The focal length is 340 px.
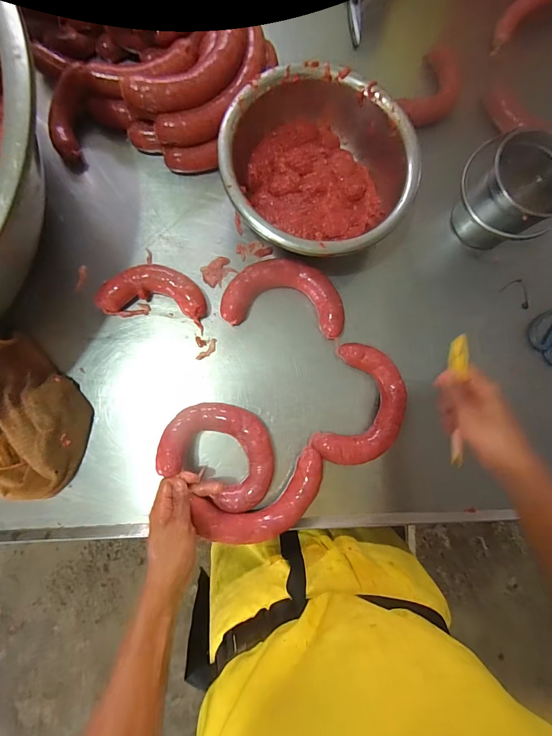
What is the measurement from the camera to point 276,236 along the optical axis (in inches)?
18.83

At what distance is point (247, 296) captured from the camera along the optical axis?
0.536 m

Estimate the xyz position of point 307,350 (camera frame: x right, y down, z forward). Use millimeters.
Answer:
(53, -29, 571)

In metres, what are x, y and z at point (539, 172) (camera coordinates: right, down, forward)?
(0.409, -0.303, 0.529)

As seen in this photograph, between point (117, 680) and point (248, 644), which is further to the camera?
point (248, 644)

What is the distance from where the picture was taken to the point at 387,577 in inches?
17.36

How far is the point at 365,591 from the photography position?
41.8cm

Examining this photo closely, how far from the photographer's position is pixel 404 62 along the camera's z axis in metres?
0.815

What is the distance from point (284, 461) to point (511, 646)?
1411 mm

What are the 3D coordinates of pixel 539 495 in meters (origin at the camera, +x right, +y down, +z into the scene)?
(0.272, 0.132, 0.352)

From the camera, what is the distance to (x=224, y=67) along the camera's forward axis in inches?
19.85

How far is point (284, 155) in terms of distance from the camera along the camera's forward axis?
550 millimetres

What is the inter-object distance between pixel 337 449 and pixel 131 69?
0.658 meters

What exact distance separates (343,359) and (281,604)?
13.93 inches

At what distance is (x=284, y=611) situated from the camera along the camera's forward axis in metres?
0.397

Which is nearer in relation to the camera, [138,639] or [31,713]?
[138,639]

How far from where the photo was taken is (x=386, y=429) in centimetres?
53.1

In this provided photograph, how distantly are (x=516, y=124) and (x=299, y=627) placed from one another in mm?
802

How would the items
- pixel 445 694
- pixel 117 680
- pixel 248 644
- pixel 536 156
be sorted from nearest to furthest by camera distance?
pixel 445 694, pixel 117 680, pixel 248 644, pixel 536 156

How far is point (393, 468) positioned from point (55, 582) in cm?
122.9

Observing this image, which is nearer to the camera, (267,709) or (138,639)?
(267,709)

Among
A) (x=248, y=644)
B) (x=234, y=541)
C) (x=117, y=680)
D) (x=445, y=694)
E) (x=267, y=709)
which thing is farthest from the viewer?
(x=234, y=541)

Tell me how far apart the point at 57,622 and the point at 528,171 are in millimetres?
1761
